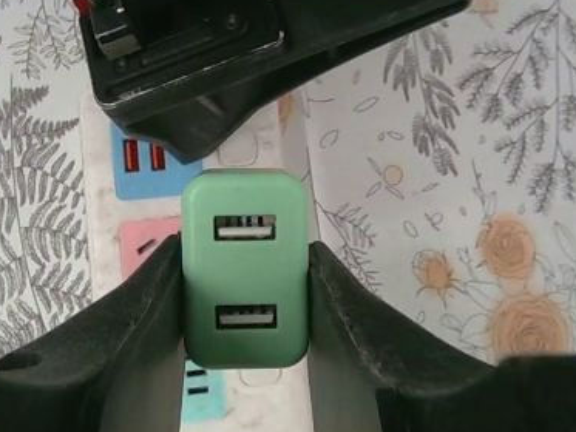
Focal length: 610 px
- direct distance the surface at (400, 327)–the surface at (184, 226): 50 millimetres
- Euclidean distance the surface at (544, 170) to the surface at (161, 3): 221 millimetres
- the surface at (161, 3) depth: 145 millimetres
- the surface at (516, 216)–the surface at (212, 273) distance: 213 millimetres
